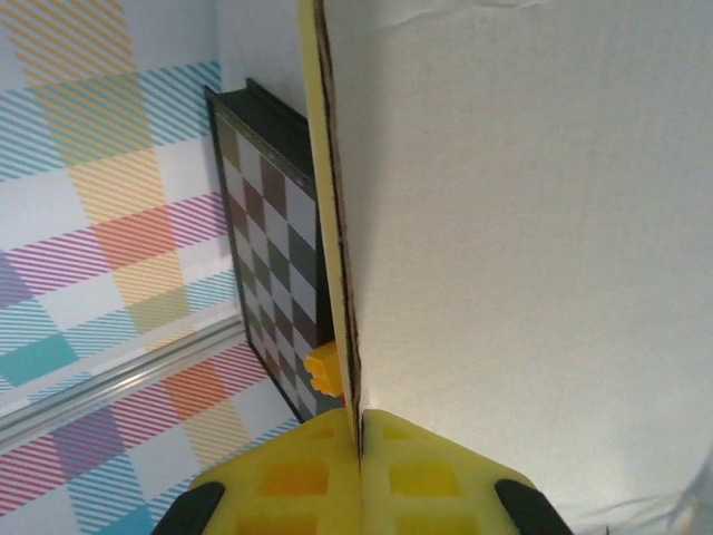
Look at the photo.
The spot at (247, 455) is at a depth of 71 millimeters.
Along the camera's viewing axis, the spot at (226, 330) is 821 millimeters out.
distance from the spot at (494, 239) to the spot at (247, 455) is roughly 116 millimeters
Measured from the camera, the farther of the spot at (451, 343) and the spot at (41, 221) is the spot at (41, 221).
